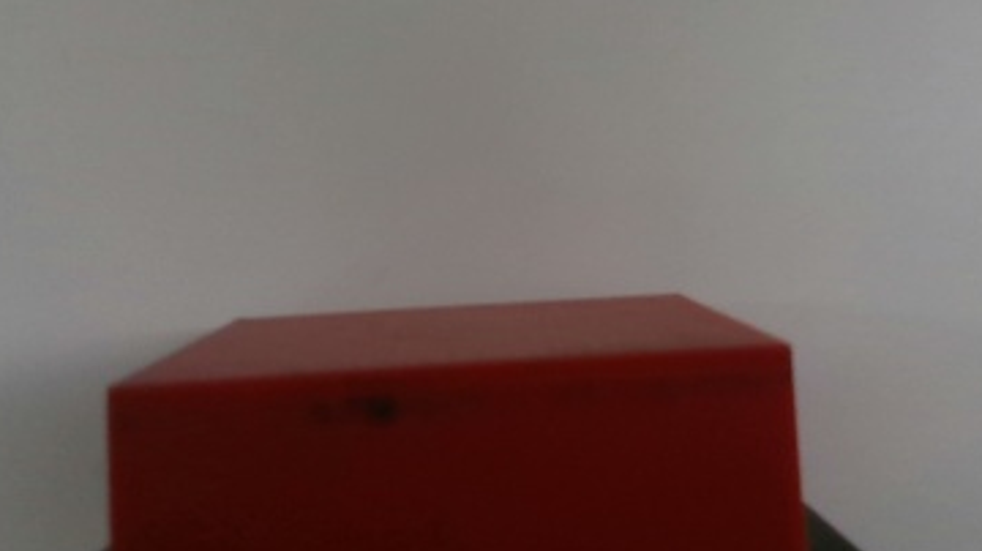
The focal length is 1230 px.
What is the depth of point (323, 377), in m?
0.103
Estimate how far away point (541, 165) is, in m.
0.153
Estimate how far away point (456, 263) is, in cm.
15.4
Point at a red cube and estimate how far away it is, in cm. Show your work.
Location: (473, 454)
Edge pixels: (110, 451), (795, 451)
Size in the image = 795 - 110 = 685 px
Actual size ~ 5.8 cm
Distance = focal length * actual size / size in the image = 1230 * 5.8 / 685 = 10.4 cm
